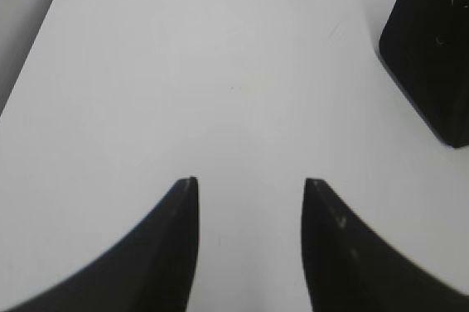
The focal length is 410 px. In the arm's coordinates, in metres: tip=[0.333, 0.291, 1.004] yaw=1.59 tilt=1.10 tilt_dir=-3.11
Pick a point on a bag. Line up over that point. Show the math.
Bag: pixel (442, 43)
Where the gripper would land: below the image
Offset right in the image ≈ 0.184 m
Offset up in the image ≈ 0.252 m
Image right, in the arm's axes = (cos(yaw), sin(yaw)) = (cos(1.59), sin(1.59)) = (-0.019, 1.000)
Image up, in the arm's axes = (-sin(yaw), cos(yaw)) = (-1.000, -0.019)
Move = offset right · image right + offset up · image up = 0.184 · (-0.019, 1.000) + 0.252 · (-1.000, -0.019) = (-0.255, 0.179) m
Target = tip + move = (0.333, 0.291) + (-0.255, 0.179) = (0.078, 0.470) m
Distance to move = √((-0.255)² + 0.179²) = 0.312 m
Already lined up (within 0.02 m)? 0.312 ≥ 0.02, so no
